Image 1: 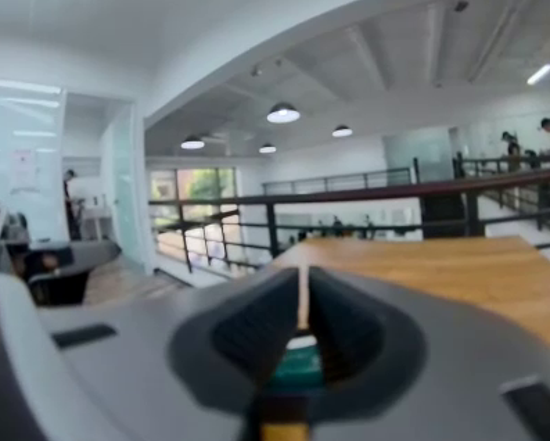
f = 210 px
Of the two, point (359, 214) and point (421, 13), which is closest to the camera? point (421, 13)
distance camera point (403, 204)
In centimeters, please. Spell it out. five hundred forty-nine centimetres
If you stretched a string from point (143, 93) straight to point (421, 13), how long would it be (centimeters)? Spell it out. four hundred eighty-five centimetres
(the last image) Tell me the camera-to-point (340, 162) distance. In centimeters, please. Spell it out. six hundred eighty-seven centimetres
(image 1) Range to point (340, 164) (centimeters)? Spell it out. six hundred eighty-eight centimetres
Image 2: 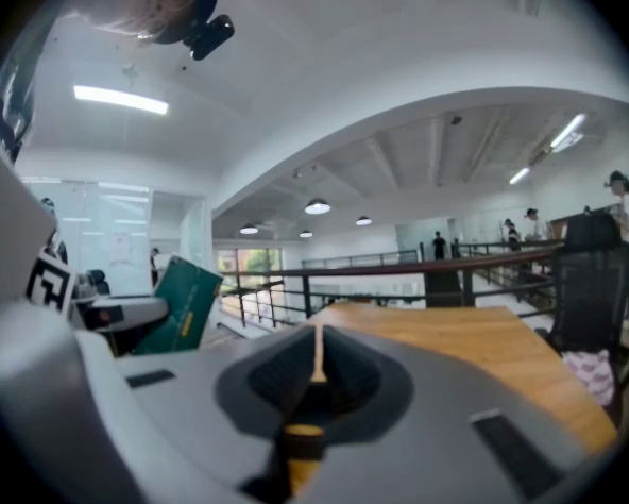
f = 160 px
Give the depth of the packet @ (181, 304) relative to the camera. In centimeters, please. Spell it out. eighteen centimetres
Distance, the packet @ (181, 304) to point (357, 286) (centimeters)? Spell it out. seven hundred sixteen centimetres
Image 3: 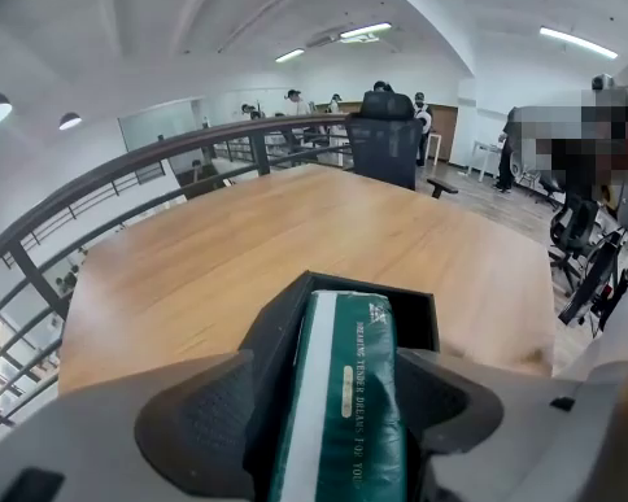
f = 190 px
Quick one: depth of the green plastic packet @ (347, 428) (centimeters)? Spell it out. nine centimetres
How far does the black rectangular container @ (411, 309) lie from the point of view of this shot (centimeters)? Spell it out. seventeen centimetres
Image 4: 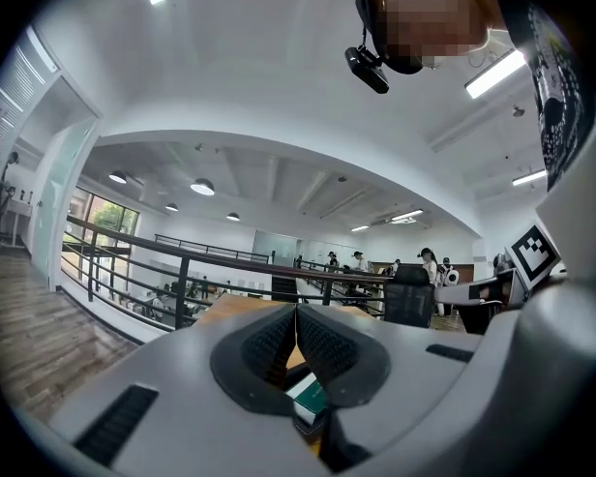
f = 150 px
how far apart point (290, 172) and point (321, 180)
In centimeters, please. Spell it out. one hundred six centimetres
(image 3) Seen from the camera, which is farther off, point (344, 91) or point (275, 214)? point (344, 91)
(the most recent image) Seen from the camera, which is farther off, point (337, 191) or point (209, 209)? point (209, 209)
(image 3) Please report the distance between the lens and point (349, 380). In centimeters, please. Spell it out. eleven centimetres
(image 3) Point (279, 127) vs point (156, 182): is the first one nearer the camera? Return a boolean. true
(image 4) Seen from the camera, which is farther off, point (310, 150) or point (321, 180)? point (321, 180)
